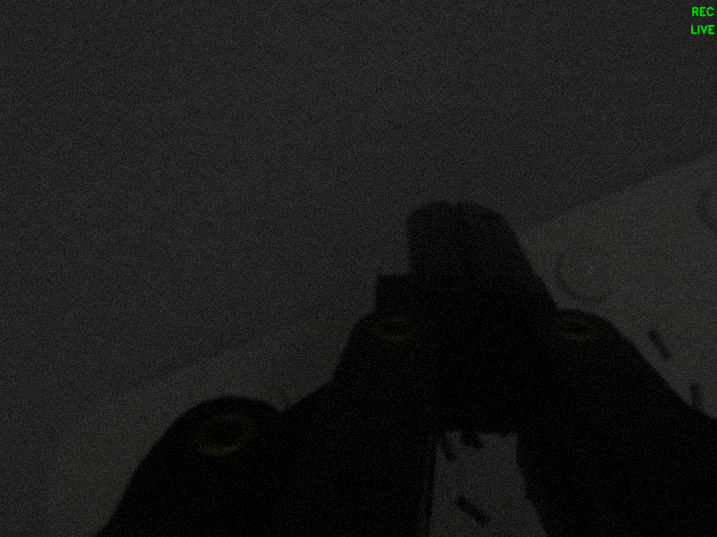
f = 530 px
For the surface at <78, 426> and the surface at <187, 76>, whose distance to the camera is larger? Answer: the surface at <187, 76>
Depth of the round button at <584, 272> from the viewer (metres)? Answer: 0.123 meters
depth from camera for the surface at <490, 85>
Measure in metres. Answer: 0.185 meters
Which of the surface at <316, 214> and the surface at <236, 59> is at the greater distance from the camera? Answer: the surface at <236, 59>
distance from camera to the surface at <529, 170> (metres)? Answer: 0.170 meters
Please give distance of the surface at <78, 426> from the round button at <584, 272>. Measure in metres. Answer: 0.121 meters
